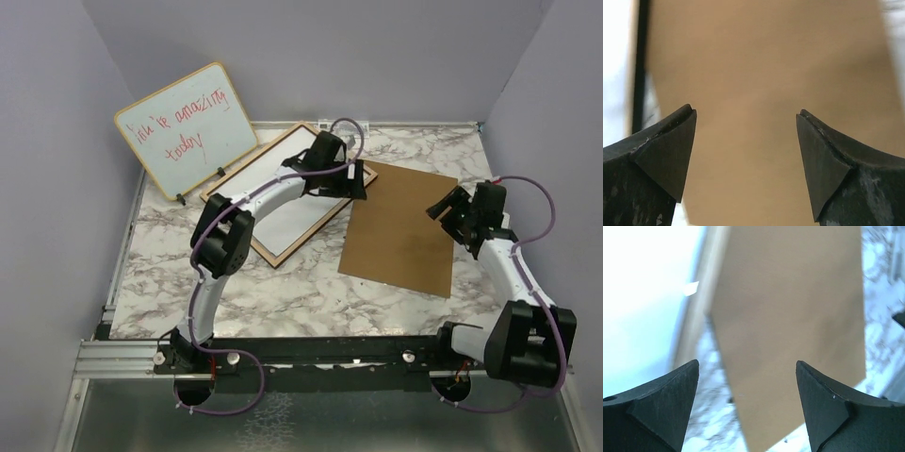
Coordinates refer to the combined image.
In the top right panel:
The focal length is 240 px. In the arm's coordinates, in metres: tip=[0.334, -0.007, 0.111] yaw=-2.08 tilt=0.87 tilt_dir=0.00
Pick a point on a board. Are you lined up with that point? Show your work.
Board: at (764, 40)
Where the gripper would land if it went straight down: (799, 91)
Gap right in the picture ≈ -0.036 m
Gap up in the picture ≈ 0.051 m
Picture right, in the arm's axes = (cos(yaw), sin(yaw)) = (cos(-2.08), sin(-2.08)) = (-0.487, -0.873)
Picture up, in the arm's axes = (-sin(yaw), cos(yaw)) = (0.873, -0.487)
Move = gap right × picture right + gap up × picture up = -0.036 × (-0.487, -0.873) + 0.051 × (0.873, -0.487) = (0.062, 0.007) m
New position = tip + move = (0.334, -0.007) + (0.062, 0.007) = (0.396, 0.000) m
Distance to move = √(0.062² + 0.007²) = 0.062 m
Lined up (within 0.02 m)? 0.062 ≥ 0.02, so no
